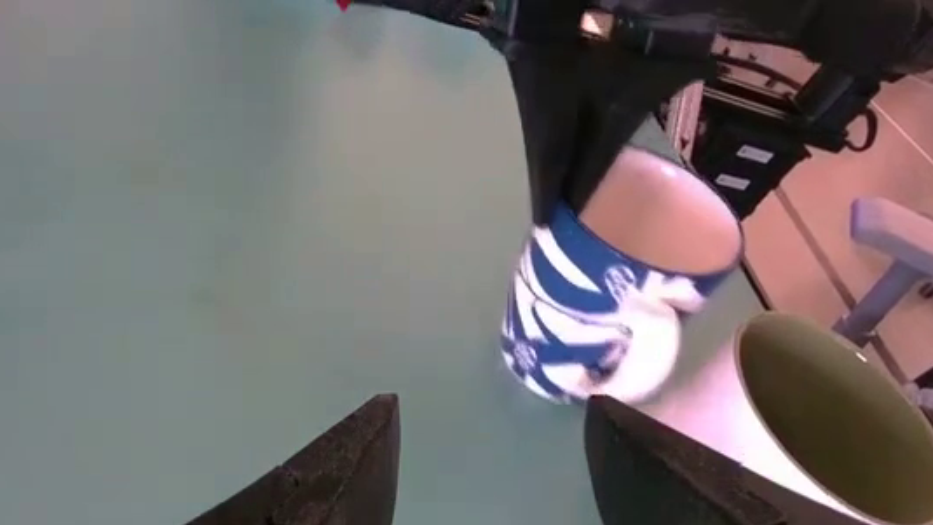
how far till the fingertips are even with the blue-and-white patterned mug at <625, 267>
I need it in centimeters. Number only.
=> 9.9
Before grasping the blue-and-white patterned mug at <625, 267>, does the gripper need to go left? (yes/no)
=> no
